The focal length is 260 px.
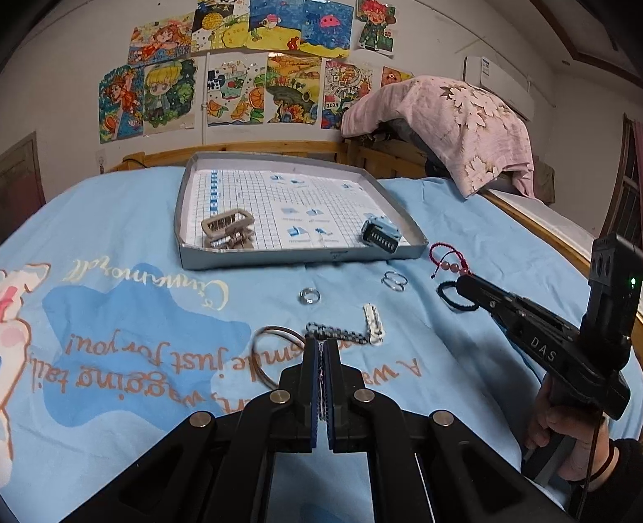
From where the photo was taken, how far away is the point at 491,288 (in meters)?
0.168

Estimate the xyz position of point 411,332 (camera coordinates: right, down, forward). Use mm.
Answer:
(85, 66, 225)

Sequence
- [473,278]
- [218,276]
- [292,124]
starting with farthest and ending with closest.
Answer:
[292,124] > [218,276] > [473,278]

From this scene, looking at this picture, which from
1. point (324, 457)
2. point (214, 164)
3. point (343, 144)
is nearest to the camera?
point (324, 457)

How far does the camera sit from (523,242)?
370 mm

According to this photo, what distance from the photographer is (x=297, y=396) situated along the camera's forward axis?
7.6 cm

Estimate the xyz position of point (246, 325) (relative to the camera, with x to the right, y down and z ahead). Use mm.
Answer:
(-67, 57, 217)

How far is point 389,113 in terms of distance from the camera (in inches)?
28.97

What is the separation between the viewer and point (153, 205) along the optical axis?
28.2cm

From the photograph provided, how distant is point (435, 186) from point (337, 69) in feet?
2.865

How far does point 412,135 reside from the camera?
2.293ft

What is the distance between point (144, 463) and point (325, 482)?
0.116m

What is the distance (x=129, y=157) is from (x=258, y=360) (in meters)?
1.198

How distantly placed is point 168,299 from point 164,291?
1.2cm

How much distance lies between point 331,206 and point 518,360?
0.353 meters

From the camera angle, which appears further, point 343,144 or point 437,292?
point 343,144

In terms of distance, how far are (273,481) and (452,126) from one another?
763mm

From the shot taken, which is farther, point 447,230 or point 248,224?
point 447,230

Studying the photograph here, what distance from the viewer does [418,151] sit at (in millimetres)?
819

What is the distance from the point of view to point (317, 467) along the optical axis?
0.383ft

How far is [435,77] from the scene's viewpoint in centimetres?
59.5

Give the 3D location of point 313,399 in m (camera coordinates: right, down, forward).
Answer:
(-0.003, 0.045, 0.075)

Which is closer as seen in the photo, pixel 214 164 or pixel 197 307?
pixel 197 307
